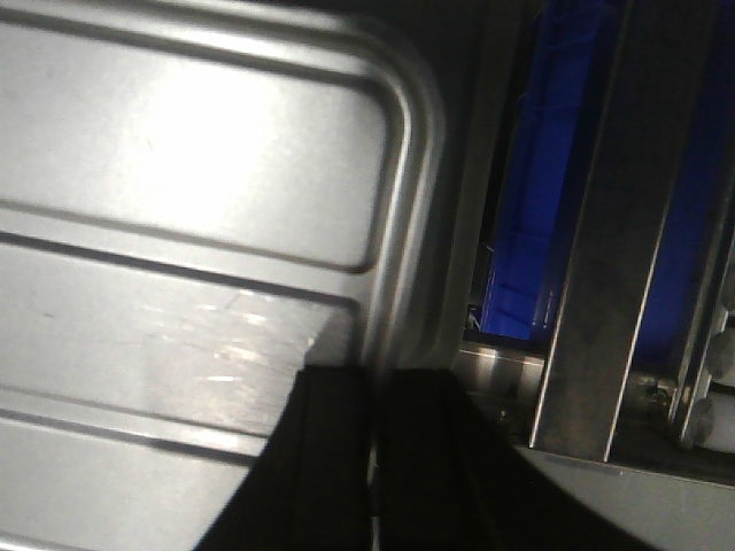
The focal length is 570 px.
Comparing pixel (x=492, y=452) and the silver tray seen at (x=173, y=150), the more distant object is the silver tray seen at (x=173, y=150).
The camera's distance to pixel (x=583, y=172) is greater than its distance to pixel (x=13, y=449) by 12.0 cm.
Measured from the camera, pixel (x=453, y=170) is 12.0 cm away.
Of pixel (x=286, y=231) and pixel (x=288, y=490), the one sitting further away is pixel (x=286, y=231).
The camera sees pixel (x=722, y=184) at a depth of 28.0 cm.
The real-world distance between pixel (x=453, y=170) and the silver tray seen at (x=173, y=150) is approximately 5.8 cm.
